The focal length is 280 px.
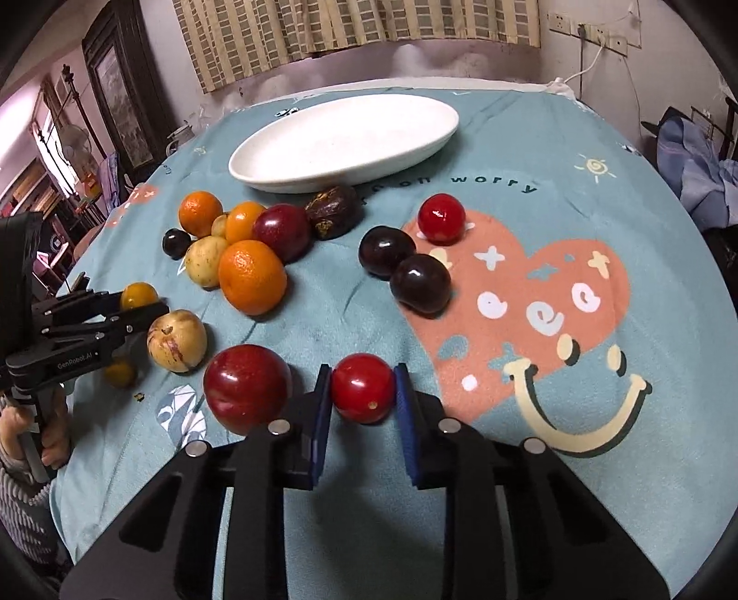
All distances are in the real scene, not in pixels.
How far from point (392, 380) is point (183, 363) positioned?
120mm

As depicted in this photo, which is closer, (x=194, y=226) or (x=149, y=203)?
(x=194, y=226)

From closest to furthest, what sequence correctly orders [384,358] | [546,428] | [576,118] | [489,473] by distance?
[489,473] → [546,428] → [384,358] → [576,118]

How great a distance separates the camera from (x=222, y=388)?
0.097 m

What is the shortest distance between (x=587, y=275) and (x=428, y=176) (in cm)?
15.3

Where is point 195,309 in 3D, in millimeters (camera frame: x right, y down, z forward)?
(-124, 6, 181)

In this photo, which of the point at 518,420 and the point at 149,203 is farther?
the point at 149,203

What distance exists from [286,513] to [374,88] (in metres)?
0.649

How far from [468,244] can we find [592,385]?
0.108 meters

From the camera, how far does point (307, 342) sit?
146 mm

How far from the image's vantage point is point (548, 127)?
0.240 meters

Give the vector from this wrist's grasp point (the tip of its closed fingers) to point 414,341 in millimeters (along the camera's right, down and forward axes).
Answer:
(23, -17, 6)

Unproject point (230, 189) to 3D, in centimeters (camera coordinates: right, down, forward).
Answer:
(-16.0, -13.2, 29.0)

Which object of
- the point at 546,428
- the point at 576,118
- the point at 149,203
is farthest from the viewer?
the point at 149,203

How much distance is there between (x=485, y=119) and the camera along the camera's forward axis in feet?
0.928

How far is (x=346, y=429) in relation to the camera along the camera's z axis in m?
0.115

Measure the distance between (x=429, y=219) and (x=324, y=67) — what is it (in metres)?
1.165

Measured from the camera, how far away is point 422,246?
170 mm

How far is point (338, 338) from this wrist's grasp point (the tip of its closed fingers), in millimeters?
28

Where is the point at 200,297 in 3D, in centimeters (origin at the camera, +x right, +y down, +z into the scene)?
(-12.4, -0.3, 18.8)

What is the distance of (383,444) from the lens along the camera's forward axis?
0.353 feet

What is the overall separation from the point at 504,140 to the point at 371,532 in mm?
338

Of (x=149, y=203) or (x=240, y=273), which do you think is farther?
(x=149, y=203)

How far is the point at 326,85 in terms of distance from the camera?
3.071ft

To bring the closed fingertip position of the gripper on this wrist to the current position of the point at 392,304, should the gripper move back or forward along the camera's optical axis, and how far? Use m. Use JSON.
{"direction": "forward", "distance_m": 0.021}

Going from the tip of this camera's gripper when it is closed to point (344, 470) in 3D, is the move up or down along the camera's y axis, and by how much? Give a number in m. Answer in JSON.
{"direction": "down", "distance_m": 0.034}

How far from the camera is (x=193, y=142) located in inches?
19.64
